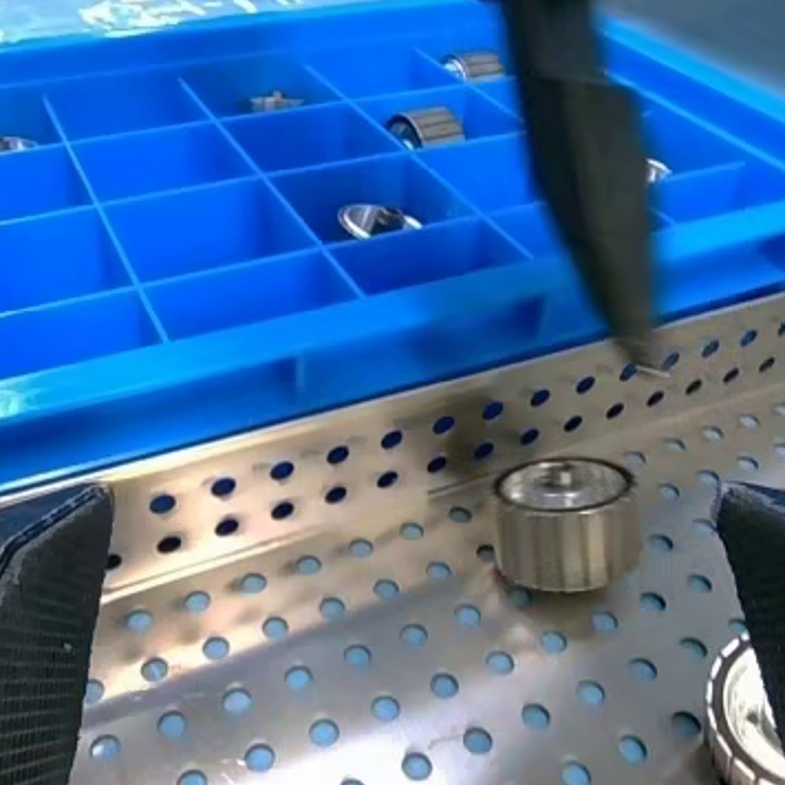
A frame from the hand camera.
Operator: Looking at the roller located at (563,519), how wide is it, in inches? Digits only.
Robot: 1.3
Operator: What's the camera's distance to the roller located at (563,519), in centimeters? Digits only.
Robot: 19.8
